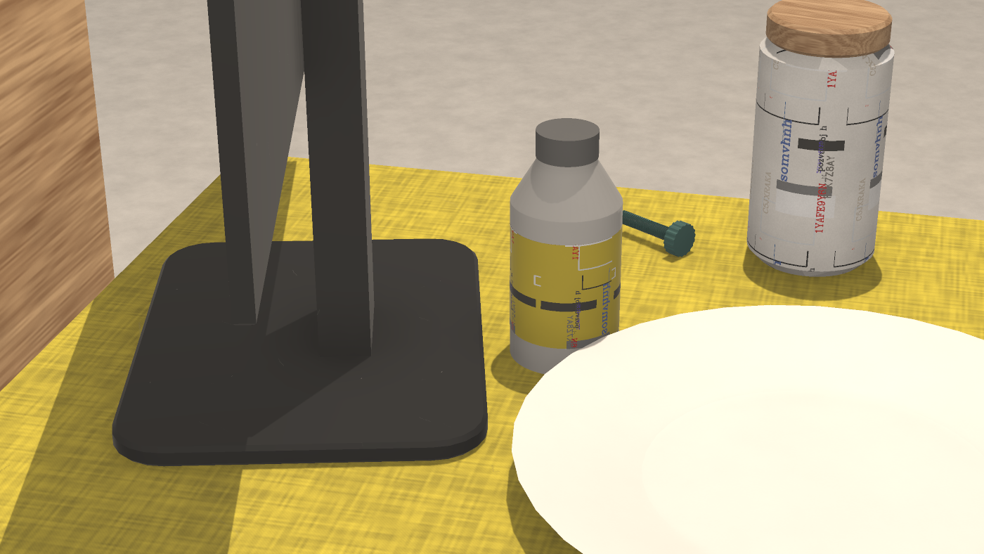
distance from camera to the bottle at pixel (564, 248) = 82cm
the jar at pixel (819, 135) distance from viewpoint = 90cm
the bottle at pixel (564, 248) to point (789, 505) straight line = 16cm
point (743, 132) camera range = 339cm
